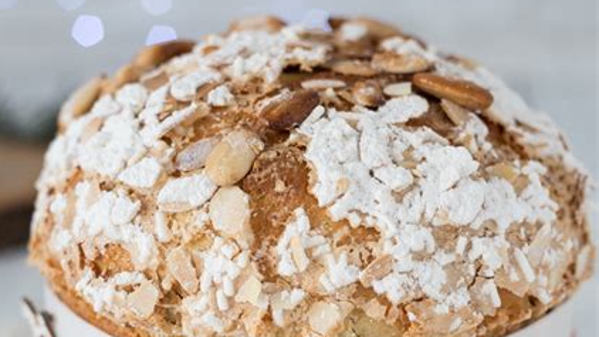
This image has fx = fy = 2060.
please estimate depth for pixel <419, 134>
~67.6 cm.

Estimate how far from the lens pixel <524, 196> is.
~68.3 cm.

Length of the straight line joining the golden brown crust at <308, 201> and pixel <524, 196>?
~7.5 cm.

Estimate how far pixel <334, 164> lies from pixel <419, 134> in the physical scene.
~3.4 cm.

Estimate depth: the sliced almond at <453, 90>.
~69.3 cm.

